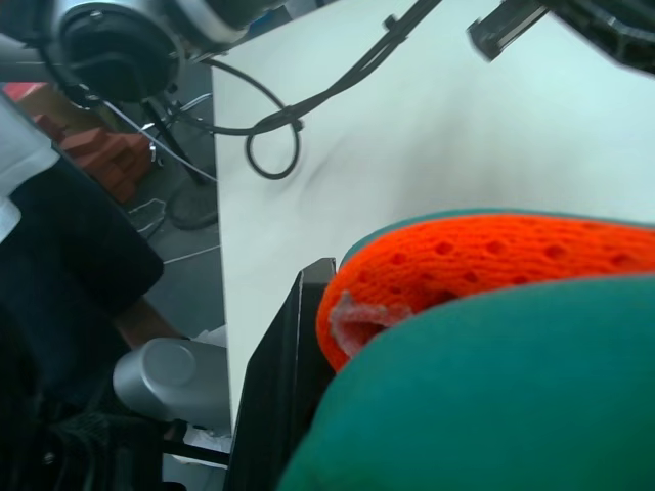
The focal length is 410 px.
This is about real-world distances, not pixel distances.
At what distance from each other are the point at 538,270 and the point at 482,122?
13.40 inches

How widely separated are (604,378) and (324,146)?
15.47 inches

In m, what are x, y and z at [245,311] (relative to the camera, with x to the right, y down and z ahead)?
(-0.062, 0.053, 0.322)

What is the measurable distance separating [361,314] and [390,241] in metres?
0.012

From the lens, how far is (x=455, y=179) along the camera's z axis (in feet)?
1.073

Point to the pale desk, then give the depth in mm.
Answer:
(409, 153), 368 mm

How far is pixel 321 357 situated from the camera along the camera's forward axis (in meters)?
0.065

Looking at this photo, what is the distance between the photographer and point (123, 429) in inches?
14.13

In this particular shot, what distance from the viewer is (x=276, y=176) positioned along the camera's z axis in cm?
41.0

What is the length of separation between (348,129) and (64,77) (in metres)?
0.263

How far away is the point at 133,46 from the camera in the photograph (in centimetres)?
21.5

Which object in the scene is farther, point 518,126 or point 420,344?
point 518,126

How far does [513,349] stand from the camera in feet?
0.171

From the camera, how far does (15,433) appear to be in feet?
0.834

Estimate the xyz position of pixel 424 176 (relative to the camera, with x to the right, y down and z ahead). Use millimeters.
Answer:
(87, -59, 343)

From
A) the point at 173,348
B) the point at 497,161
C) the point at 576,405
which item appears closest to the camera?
the point at 576,405

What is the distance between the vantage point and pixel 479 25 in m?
0.135

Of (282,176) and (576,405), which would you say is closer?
(576,405)

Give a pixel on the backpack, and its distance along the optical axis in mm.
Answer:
[492,390], 51 mm
